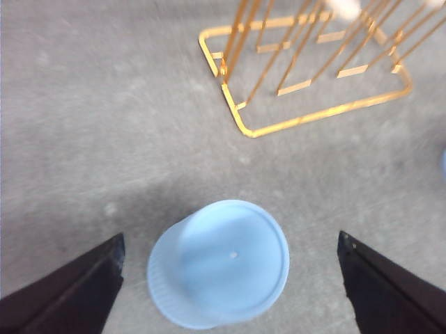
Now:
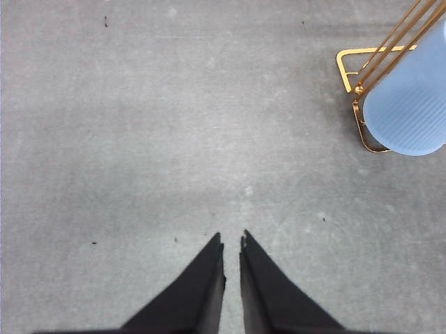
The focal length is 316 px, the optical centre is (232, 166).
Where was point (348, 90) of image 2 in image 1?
[216, 74]
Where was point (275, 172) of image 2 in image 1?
[143, 178]
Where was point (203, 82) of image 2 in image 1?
[34, 83]
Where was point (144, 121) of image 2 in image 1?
out of view
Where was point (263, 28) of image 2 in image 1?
[108, 13]
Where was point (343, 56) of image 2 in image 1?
[206, 38]
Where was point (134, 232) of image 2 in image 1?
out of view
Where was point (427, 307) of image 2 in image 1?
[332, 294]
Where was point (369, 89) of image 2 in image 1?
[232, 68]
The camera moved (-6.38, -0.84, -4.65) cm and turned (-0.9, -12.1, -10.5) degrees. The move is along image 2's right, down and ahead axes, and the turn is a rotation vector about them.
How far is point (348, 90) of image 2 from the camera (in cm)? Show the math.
Same point in image 1: (216, 74)
Lens distortion: small
With the camera's turn undone = (216, 74) rotated by (0.9, 12.1, 10.5) degrees = (301, 72)
Shift in x = 301 - 348 = -47 px
Pixels from centre = 301 - 232 = 69 px
Depth = (focal length * move right - pixels from centre * move ahead) / shift = (316 * (-6.38) - 69 * (-4.65)) / (-47) = (-2016.08 - (-320.85)) / (-47) = -1695.23 / (-47) = 36.1 cm
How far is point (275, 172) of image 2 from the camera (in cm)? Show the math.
Same point in image 1: (143, 178)
Lens distortion: small
With the camera's turn undone = (143, 178) rotated by (0.9, 12.1, 10.5) degrees = (211, 163)
Shift in x = 211 - 275 = -64 px
Pixels from centre = 211 - 232 = -21 px
Depth = (focal length * move right - pixels from centre * move ahead) / shift = (316 * (-6.38) - (-21) * (-4.65)) / (-64) = (-2016.08 - 97.65) / (-64) = -2113.73 / (-64) = 33.0 cm
